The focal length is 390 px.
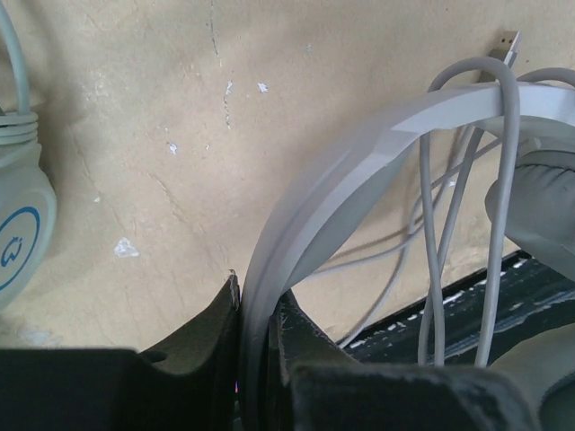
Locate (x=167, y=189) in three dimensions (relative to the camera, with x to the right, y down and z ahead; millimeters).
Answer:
(-84, -18, 268)

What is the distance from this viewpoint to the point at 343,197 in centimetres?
10.1

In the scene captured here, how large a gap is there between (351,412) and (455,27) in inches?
11.13

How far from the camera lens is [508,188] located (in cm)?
11.4

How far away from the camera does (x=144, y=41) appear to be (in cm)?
22.6

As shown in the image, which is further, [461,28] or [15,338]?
[15,338]

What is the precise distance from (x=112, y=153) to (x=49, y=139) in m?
0.038

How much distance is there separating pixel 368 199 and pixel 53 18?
0.212 metres

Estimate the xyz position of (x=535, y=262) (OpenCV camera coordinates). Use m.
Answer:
(0.226, 0.043, 0.351)

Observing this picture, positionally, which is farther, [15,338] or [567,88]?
[15,338]

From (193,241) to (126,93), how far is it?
0.112 metres

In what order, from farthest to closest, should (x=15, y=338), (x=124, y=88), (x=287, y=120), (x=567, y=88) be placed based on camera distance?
1. (x=15, y=338)
2. (x=287, y=120)
3. (x=124, y=88)
4. (x=567, y=88)

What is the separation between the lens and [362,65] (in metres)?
0.254

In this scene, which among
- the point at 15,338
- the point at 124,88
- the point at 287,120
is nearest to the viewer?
the point at 124,88

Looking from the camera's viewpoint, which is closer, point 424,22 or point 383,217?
point 424,22

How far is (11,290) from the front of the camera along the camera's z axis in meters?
0.227

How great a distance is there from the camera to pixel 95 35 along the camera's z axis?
221 millimetres

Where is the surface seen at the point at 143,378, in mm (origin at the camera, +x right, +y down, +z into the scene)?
(-16, 18, 41)

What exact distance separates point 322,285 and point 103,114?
0.685 ft

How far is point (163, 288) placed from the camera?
302 mm

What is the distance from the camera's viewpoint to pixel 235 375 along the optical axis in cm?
11.4

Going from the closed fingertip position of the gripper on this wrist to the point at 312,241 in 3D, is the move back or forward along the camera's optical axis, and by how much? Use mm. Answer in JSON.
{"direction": "back", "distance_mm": 41}

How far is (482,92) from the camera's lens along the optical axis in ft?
0.354

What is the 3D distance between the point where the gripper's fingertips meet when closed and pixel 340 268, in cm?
18.2

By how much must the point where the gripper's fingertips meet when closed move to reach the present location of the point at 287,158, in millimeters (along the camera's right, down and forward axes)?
(9, -66, 125)

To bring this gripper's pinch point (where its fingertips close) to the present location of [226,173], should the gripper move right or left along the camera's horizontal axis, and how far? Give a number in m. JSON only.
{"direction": "left", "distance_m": 0.033}

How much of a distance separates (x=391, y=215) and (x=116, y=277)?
0.219 metres
